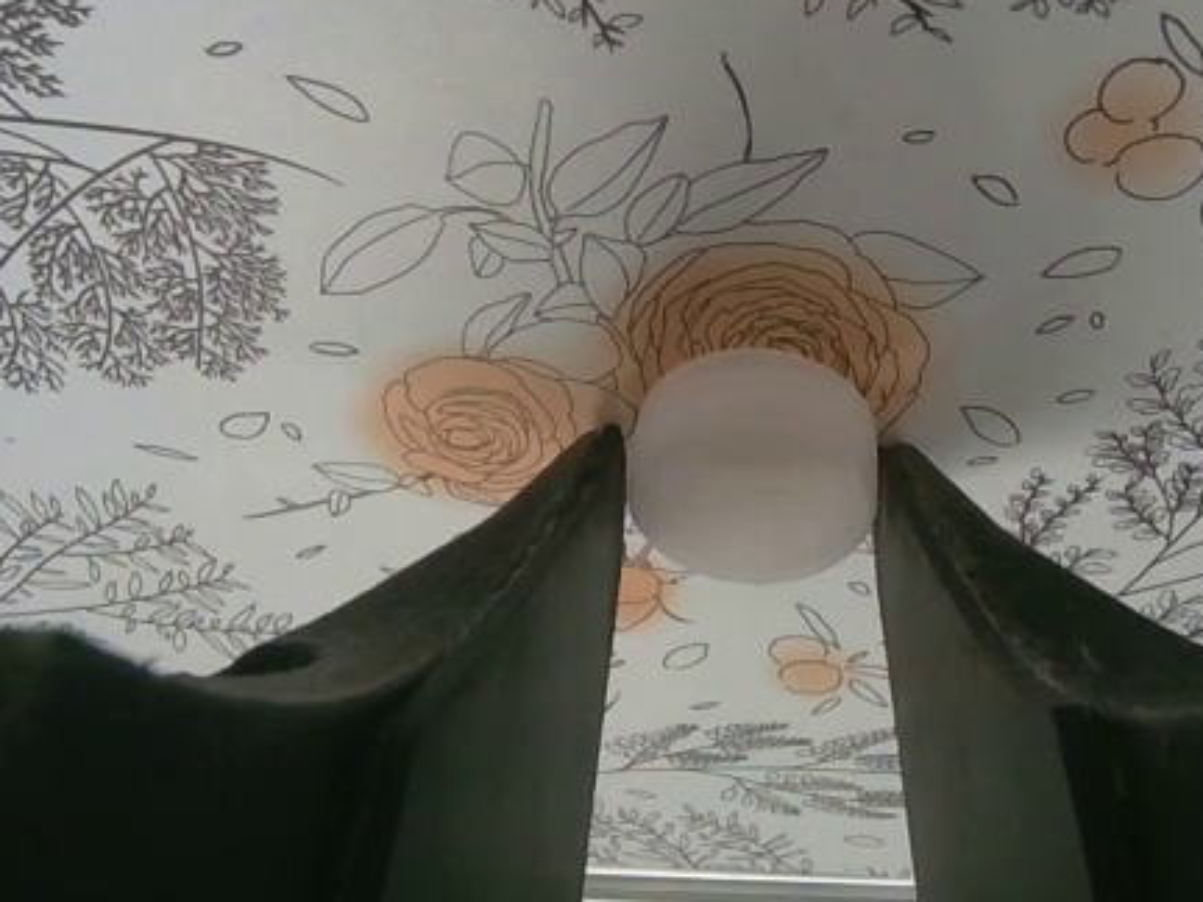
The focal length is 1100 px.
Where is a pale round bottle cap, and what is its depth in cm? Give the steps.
Position in the image: (750, 455)
Edge pixels: (751, 352), (751, 580)
Apparent size = 580 - 352 = 228 px
Real size ~ 2.9 cm
Depth = focal length * real size / apparent size = 1100 * 2.9 / 228 = 14.0 cm
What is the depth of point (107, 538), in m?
0.170
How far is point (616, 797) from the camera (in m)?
0.217
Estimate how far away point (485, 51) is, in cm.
11.3
